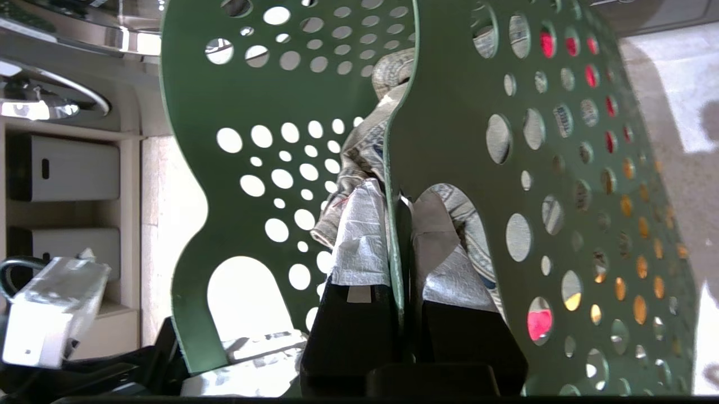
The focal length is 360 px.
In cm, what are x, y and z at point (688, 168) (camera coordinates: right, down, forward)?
(47.3, -4.6, 51.9)

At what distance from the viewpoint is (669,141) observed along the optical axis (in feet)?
1.713

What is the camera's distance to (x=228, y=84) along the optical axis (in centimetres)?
24.5

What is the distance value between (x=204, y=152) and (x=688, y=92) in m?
0.634

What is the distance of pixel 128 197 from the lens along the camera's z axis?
166.7 cm

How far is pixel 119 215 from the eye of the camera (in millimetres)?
1680

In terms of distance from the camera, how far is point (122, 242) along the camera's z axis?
1.697 metres

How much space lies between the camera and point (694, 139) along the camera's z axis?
0.513 metres

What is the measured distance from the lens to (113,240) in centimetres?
166.9

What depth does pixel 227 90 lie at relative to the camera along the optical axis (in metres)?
0.245

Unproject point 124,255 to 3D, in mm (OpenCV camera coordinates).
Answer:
(-1120, 260, 1704)

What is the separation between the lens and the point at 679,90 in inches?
19.94

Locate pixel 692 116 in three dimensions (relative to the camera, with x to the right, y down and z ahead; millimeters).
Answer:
(472, -120, 512)
